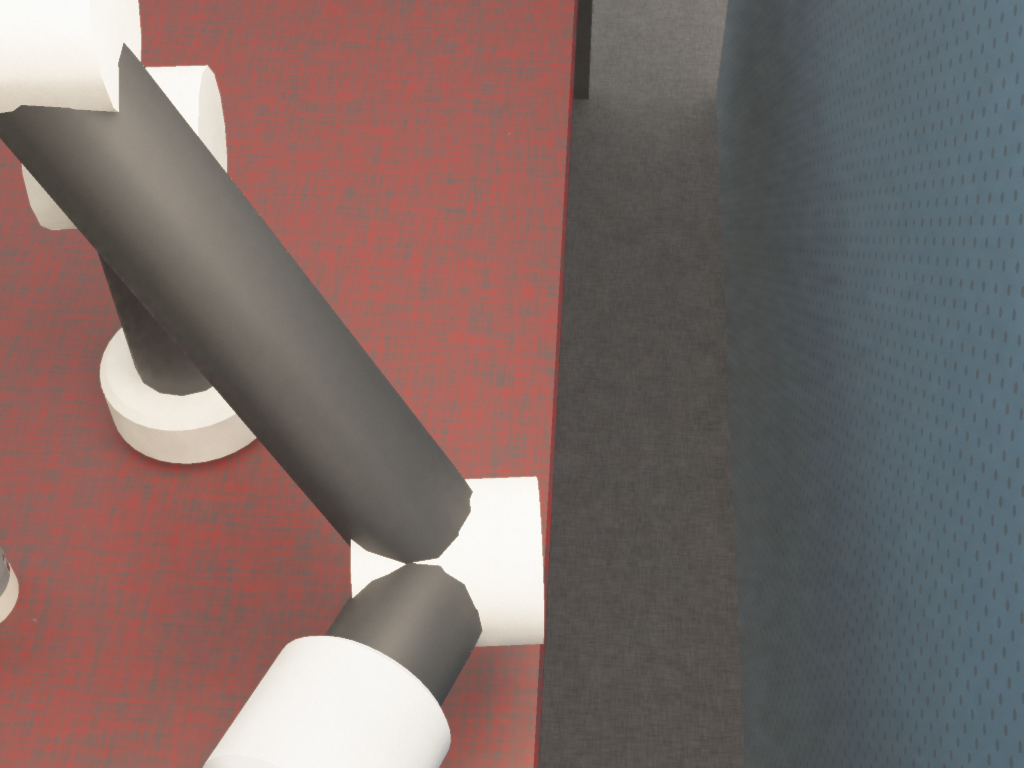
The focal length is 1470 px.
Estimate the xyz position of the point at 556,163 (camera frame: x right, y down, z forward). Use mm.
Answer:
(26, -131, 873)

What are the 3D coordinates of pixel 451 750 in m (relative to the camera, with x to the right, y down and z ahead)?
(-0.026, 0.159, 0.638)

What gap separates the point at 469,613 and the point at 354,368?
10.4cm

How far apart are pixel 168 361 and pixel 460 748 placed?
0.228 m

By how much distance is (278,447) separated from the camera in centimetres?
52.9

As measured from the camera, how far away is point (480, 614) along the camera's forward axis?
56.0 cm

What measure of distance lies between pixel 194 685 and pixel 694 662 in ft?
3.015

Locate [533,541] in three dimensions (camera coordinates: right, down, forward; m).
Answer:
(0.008, 0.060, 0.557)

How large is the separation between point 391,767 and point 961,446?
1.064 ft

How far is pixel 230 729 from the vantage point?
507 mm

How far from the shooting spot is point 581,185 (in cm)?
195.1

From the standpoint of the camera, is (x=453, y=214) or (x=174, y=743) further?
(x=453, y=214)

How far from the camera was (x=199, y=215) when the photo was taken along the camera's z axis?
1.586ft

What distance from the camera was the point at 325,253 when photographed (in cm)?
82.8

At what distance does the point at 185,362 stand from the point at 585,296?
3.787 feet

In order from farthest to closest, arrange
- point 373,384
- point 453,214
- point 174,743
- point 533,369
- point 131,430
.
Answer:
point 453,214, point 533,369, point 131,430, point 174,743, point 373,384

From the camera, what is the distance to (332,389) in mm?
520

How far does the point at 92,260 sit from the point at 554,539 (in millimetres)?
857

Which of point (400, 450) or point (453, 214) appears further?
point (453, 214)

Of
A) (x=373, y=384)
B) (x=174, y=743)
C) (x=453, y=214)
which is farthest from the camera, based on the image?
(x=453, y=214)

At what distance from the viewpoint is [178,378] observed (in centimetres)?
70.9

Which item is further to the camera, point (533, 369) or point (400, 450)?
point (533, 369)

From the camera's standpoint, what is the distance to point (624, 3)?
7.213ft
